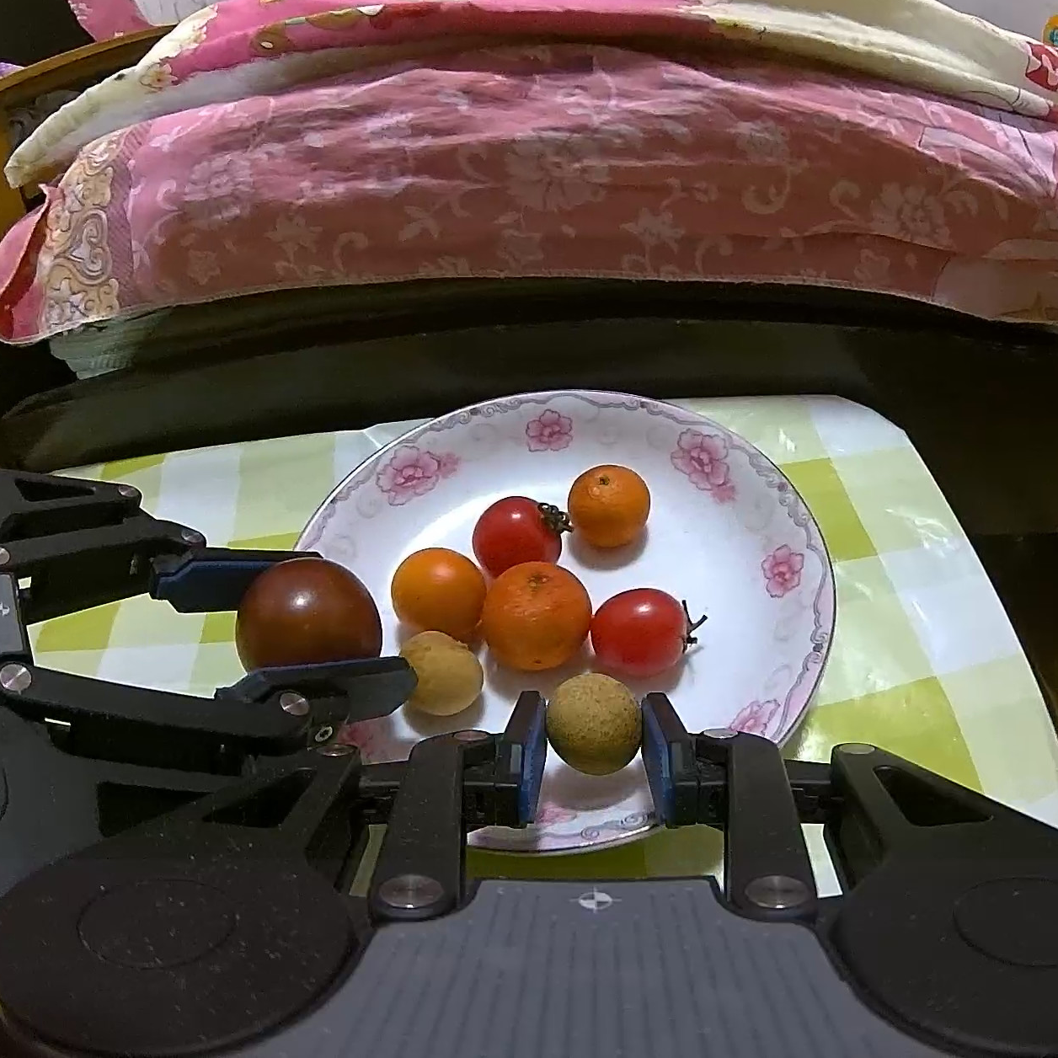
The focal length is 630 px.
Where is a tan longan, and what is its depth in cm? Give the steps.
Location: (440, 671)
Endpoints: (439, 632), (449, 717)
Size in the image = √((449 − 439)² + (717 − 632)²) = 86 px
True size ≈ 2.6 cm
Depth = focal length × true size / size in the image = 630 × 2.6 / 86 = 19.0 cm
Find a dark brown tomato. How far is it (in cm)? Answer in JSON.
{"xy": [308, 612], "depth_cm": 15.1}
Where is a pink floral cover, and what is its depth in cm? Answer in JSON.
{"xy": [562, 182], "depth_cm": 23.0}
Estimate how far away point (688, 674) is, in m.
0.196
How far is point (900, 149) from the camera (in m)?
0.212
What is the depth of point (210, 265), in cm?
24.0
